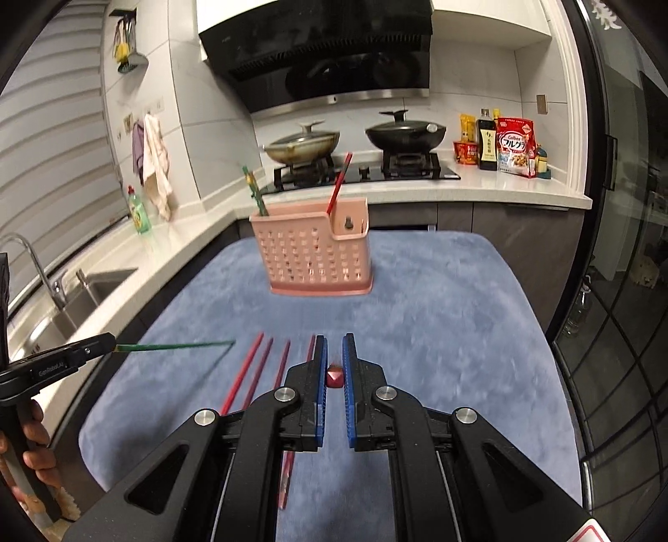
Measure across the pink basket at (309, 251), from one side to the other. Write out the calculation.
Real size ≈ 16.0 cm
Edge pixels: (308, 202), (314, 295)
Size in pixels = √((314 − 308)² + (295 − 202)²) = 93 px
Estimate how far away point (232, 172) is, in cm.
103.2
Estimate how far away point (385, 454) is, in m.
0.21
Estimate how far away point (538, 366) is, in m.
0.24
